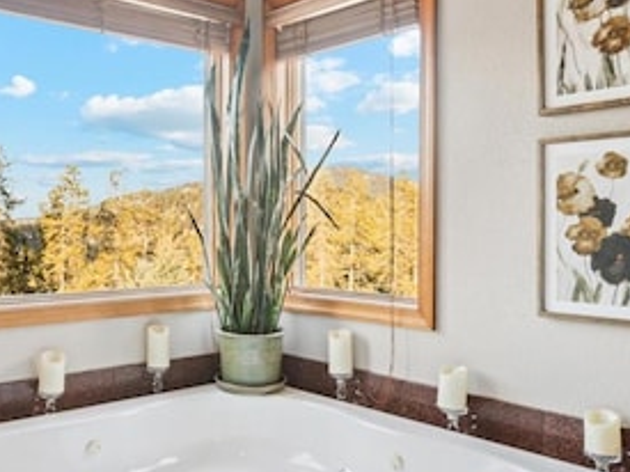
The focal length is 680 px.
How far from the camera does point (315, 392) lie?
8.65 ft

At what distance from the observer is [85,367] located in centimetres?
233

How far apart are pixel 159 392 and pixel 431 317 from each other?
101 cm

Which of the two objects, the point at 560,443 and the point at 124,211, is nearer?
the point at 560,443

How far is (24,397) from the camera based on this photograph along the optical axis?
7.06ft

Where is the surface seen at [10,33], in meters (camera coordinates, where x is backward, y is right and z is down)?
(-2.15, -1.04, -0.69)

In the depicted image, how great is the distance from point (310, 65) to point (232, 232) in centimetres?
77

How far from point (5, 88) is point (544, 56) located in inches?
66.5

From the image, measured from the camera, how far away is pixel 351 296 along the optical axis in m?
2.59

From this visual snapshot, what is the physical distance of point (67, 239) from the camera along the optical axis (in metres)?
2.35

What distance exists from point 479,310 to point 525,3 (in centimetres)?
92

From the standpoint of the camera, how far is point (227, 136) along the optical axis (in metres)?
2.72

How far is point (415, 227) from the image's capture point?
2376 mm

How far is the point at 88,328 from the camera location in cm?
233

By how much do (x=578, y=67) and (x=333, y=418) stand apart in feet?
4.28

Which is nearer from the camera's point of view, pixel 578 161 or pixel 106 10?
pixel 578 161

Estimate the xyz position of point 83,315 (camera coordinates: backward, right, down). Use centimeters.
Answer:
(-231, -82, 28)

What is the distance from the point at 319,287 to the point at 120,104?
1052 mm

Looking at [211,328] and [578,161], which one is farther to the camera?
[211,328]

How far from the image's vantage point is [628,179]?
1.90m

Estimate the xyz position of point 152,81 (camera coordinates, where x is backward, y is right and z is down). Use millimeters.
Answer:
(-2576, -646, -610)
